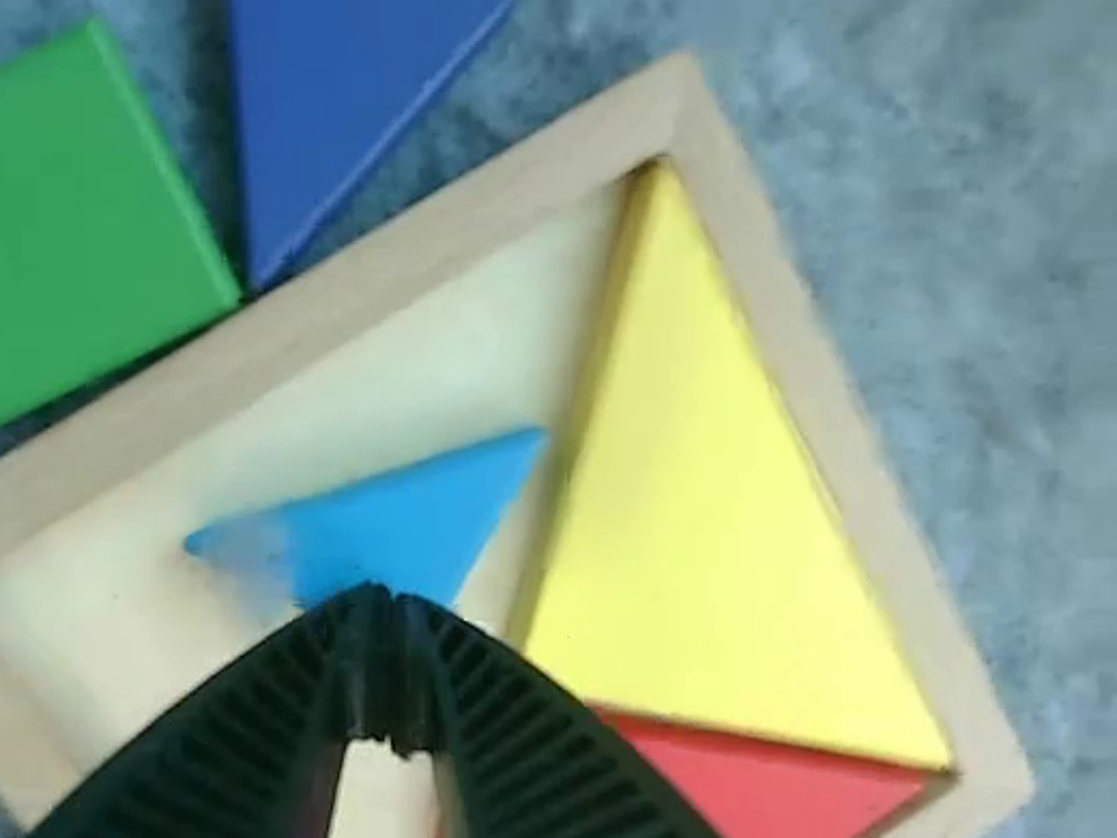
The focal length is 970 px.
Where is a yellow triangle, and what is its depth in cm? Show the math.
Location: (703, 598)
Opposite edges: (541, 591), (810, 462)
Size in the image = √((810 − 541)² + (591 − 462)²) = 298 px
True size ≈ 4.1 cm
Distance = focal length × true size ÷ size in the image = 970 × 4.1 ÷ 298 = 13.3 cm
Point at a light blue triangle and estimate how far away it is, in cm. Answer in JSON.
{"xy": [409, 529], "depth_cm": 12.7}
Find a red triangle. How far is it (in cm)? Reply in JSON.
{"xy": [789, 806], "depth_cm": 14.0}
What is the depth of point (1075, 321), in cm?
14.7
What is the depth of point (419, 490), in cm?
12.6
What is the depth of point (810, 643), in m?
0.137
